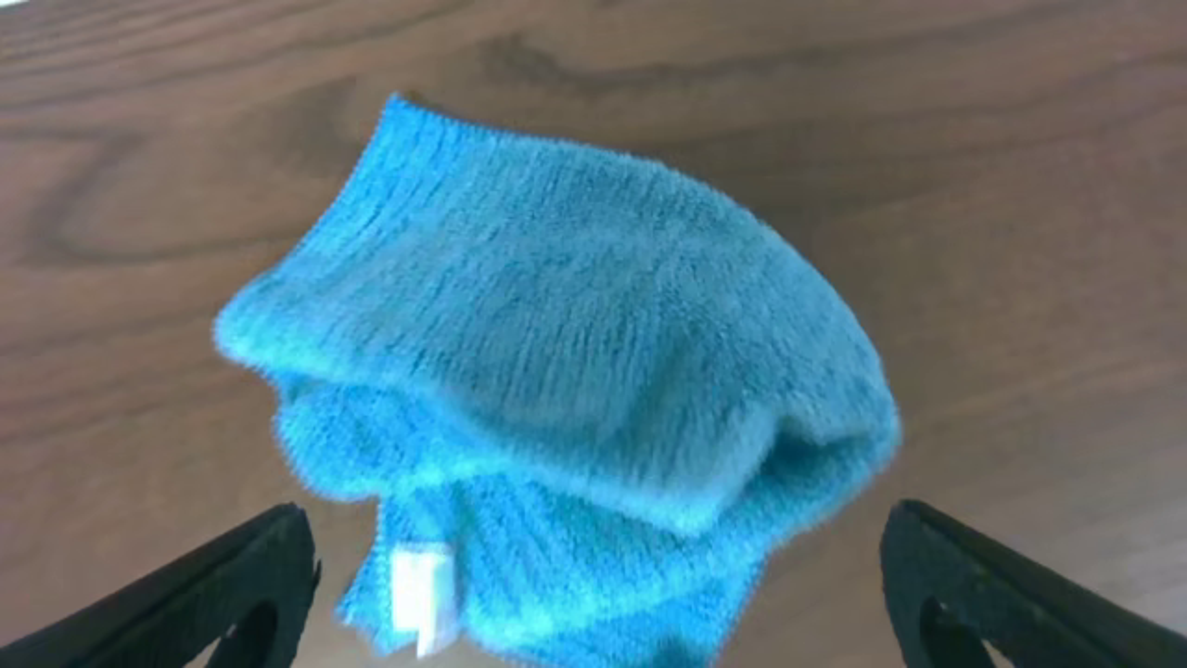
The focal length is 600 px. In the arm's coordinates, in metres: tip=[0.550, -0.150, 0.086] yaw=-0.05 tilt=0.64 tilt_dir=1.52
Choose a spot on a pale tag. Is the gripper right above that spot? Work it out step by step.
Pale tag: at (421, 563)
Going straight down, the gripper lands at: (588, 518)
Error right in the image ≈ -0.045 m
Error up in the image ≈ -0.013 m
Image right, in the arm's axes = (cos(yaw), sin(yaw)) = (cos(-0.05), sin(-0.05)) = (0.999, -0.050)
Image up, in the arm's axes = (-sin(yaw), cos(yaw)) = (0.050, 0.999)
Move = error right · image right + error up · image up = -0.045 · (0.999, -0.050) + (-0.013) · (0.050, 0.999) = (-0.046, -0.011) m
New position = tip + move = (0.550, -0.150) + (-0.046, -0.011) = (0.504, -0.161) m
Length of the move = √((-0.046)² + (-0.011)²) = 0.047 m
Lined up (within 0.02 m)? 0.047 ≥ 0.02, so no
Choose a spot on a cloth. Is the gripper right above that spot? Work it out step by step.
Cloth: at (624, 392)
Going straight down, the gripper lands at: (588, 518)
Error right in the image ≈ 0.008 m
Error up in the image ≈ 0.030 m
Image right, in the arm's axes = (cos(yaw), sin(yaw)) = (cos(-0.05), sin(-0.05)) = (0.999, -0.050)
Image up, in the arm's axes = (-sin(yaw), cos(yaw)) = (0.050, 0.999)
Move = error right · image right + error up · image up = 0.008 · (0.999, -0.050) + 0.030 · (0.050, 0.999) = (0.009, 0.030) m
New position = tip + move = (0.550, -0.150) + (0.009, 0.030) = (0.559, -0.120) m
Length of the move = √(0.009² + 0.030²) = 0.031 m
Lined up (within 0.02 m)? 0.031 ≥ 0.02, so no
